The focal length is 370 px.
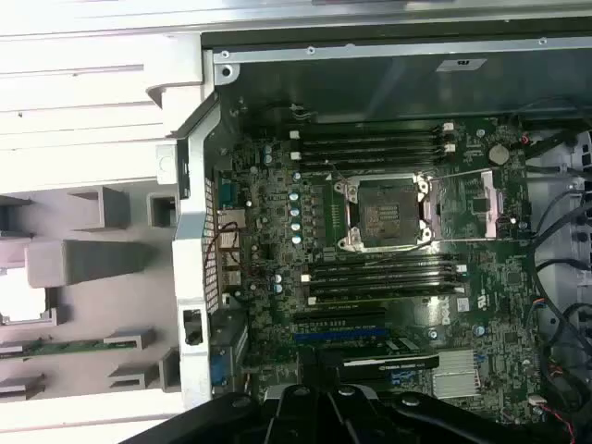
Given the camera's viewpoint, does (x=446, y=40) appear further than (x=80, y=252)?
No

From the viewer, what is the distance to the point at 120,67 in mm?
380

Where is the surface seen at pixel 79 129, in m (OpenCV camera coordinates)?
(-0.224, -0.101, 0.377)

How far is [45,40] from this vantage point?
380 millimetres

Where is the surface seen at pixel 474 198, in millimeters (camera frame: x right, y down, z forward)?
(180, -29, 363)

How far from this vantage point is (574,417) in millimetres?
343

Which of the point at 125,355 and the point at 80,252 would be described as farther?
the point at 125,355

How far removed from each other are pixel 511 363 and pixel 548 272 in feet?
0.338

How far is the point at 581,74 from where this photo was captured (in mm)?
273

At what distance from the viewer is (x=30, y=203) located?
0.364 m

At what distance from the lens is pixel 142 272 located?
36.6 centimetres

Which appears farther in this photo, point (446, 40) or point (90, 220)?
point (90, 220)

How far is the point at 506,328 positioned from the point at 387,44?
29.7cm

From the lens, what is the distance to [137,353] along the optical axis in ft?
1.188

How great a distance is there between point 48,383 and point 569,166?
1.895 ft

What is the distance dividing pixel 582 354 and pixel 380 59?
0.342 metres

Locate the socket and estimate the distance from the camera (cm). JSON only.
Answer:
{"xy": [384, 215], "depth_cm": 35.9}

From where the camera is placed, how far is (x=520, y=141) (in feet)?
1.181
